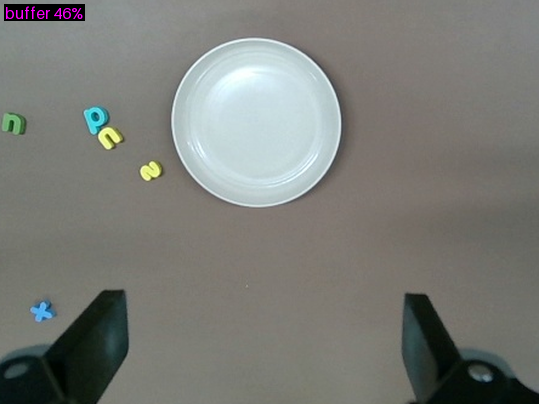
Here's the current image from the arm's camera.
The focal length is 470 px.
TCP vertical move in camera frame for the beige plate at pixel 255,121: up
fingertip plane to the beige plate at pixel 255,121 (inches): 16.1
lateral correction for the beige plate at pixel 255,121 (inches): left by 1.6
